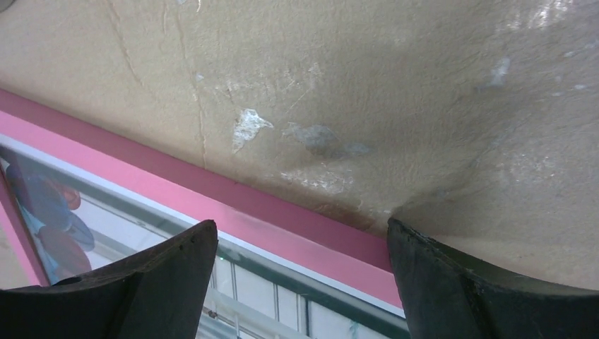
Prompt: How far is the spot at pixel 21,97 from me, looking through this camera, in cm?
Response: 20.9 centimeters

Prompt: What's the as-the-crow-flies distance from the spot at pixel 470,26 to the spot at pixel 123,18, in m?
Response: 0.156 meters

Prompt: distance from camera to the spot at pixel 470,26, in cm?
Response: 10.1 centimeters

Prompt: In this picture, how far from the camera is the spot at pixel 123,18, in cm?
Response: 15.0 centimeters

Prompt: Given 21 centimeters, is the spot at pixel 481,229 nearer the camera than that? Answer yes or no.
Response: yes

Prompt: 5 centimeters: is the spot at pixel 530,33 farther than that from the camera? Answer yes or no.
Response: yes

